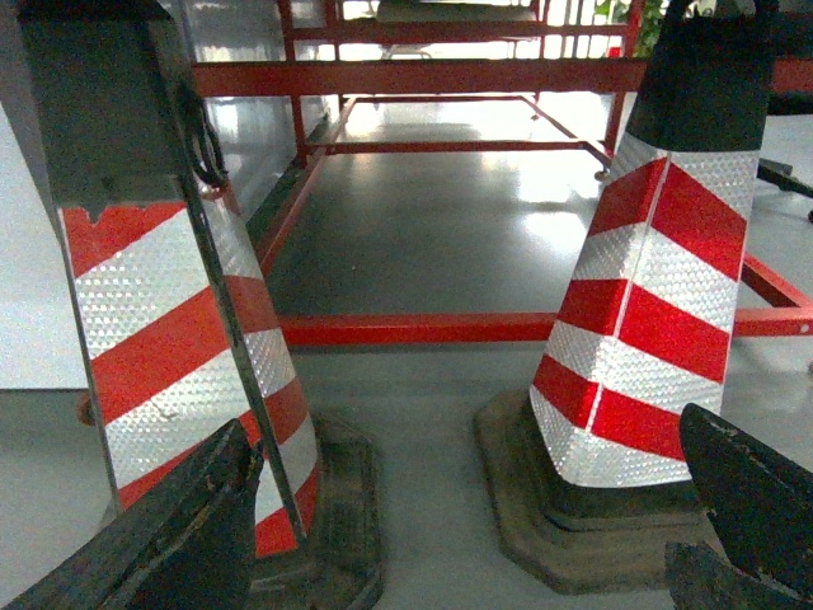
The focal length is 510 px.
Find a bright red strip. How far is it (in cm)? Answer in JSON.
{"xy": [692, 216], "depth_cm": 50.4}
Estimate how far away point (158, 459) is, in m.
0.47
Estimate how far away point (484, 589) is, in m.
0.62
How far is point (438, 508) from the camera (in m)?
0.72
